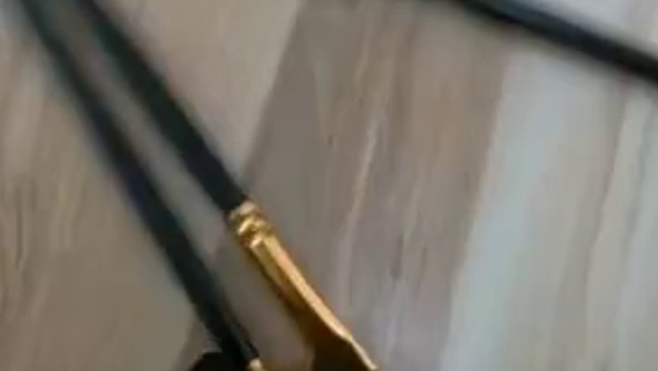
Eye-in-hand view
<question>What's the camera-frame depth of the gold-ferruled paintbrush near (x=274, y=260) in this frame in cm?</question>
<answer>That's 10.0 centimeters.</answer>
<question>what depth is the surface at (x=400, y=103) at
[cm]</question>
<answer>Close to 11.0 centimeters.</answer>
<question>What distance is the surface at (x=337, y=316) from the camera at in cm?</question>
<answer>The camera is 10.4 centimeters from the surface at (x=337, y=316).</answer>
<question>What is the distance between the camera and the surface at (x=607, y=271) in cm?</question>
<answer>The depth is 11.2 centimeters.</answer>
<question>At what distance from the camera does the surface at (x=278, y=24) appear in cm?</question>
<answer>Roughly 10.8 centimeters.</answer>
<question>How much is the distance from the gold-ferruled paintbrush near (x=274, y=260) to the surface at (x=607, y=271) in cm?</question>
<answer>That's roughly 4.7 centimeters.</answer>
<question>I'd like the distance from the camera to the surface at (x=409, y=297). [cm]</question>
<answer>Looks like 10.6 centimeters.</answer>
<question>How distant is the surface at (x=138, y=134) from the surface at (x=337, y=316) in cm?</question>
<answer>About 3.7 centimeters apart.</answer>
